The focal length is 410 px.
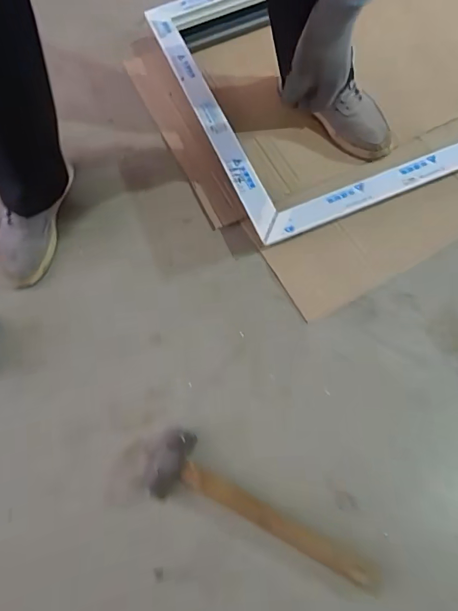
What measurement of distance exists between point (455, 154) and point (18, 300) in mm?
812

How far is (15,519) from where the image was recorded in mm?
650

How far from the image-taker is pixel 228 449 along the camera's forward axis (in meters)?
0.649

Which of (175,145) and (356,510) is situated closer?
(356,510)

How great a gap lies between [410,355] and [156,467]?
1.450ft

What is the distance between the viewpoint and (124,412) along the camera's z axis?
0.685 meters

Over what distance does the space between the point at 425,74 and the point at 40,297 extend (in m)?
1.080

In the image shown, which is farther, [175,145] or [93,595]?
[175,145]

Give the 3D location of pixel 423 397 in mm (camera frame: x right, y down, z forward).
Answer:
(306, 144, 648)

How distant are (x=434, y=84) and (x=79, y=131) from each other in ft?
2.889

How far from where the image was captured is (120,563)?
0.617 m

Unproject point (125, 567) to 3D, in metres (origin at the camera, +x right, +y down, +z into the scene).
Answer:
(-0.155, 0.393, 0.616)

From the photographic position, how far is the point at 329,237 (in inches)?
29.84

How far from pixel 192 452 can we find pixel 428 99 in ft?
3.348

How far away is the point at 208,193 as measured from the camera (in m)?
0.809

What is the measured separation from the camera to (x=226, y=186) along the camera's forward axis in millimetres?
815

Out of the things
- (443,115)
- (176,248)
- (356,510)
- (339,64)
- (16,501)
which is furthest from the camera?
(443,115)

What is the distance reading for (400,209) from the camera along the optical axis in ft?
2.534

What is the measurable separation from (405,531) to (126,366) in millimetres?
494

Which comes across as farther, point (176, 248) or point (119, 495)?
point (176, 248)

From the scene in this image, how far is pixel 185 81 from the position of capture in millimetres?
812

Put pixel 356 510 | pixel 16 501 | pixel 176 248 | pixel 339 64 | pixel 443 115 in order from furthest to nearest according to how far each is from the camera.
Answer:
1. pixel 443 115
2. pixel 176 248
3. pixel 16 501
4. pixel 356 510
5. pixel 339 64

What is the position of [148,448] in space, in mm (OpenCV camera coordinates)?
(-129, 229, 658)
